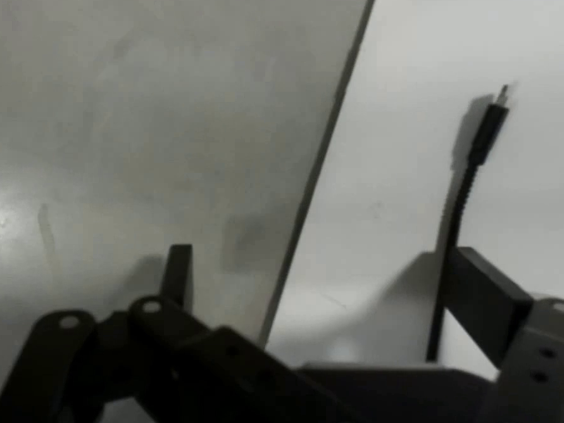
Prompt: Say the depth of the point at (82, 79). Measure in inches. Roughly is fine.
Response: 7 in

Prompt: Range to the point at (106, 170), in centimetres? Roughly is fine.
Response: 17 cm

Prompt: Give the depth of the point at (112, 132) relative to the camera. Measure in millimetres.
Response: 171 mm

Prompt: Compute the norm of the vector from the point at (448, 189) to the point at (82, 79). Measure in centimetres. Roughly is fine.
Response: 14 cm

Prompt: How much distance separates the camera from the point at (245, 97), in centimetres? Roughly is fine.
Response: 17 cm

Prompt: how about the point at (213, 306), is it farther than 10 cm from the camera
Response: yes

